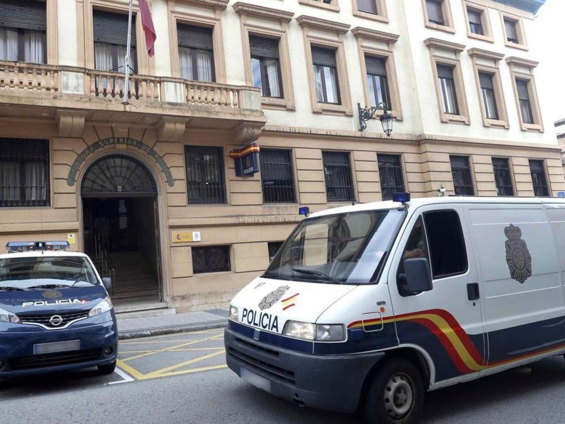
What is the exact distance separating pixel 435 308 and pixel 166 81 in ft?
36.0

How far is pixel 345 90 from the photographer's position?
17.4m

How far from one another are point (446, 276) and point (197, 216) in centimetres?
1033

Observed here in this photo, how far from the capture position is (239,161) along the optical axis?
14688 millimetres

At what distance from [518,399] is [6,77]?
12458 mm

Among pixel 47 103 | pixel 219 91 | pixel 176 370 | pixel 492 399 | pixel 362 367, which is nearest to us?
pixel 362 367

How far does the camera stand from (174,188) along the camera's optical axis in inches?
541

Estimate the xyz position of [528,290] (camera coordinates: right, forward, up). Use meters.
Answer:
(2.69, 5.05, -0.86)

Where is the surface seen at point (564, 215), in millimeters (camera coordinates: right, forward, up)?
(3541, 5812, -42)

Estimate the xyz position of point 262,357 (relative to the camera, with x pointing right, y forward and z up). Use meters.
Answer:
(-0.18, 4.19, -1.33)

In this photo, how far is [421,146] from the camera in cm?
1849

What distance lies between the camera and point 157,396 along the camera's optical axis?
17.2 ft

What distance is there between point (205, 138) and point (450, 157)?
1062 centimetres

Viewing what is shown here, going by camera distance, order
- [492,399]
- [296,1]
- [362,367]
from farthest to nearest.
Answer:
[296,1], [492,399], [362,367]

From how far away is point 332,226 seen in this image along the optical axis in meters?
4.99

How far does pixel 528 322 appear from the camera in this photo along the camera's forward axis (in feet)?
16.3

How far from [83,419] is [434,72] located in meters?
18.7

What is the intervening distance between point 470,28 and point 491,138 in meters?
5.37

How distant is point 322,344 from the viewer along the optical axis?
3744 mm

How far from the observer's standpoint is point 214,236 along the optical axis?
14.1 metres

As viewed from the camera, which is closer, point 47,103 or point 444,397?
point 444,397

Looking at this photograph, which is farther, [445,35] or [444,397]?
[445,35]

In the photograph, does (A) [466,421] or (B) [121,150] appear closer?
(A) [466,421]
